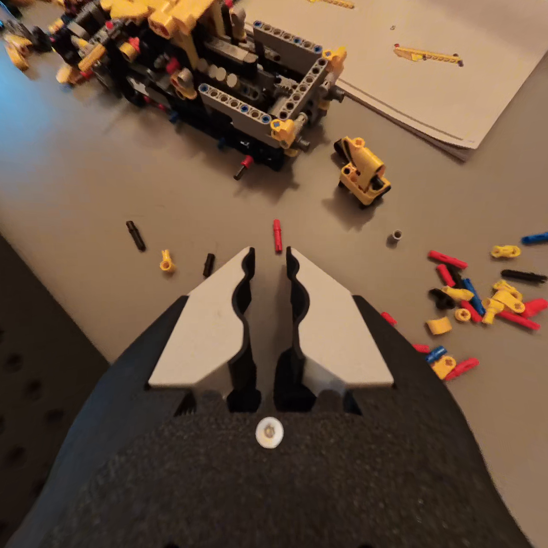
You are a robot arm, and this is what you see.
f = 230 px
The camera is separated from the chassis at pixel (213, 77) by 160 millimetres.
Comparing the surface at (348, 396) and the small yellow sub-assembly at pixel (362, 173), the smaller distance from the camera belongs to the surface at (348, 396).
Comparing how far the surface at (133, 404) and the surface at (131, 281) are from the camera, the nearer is the surface at (133, 404).
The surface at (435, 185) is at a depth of 174 millimetres.
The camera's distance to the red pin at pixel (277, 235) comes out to 164 millimetres.
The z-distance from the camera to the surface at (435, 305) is 153 millimetres.
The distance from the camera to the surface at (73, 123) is 199 millimetres.
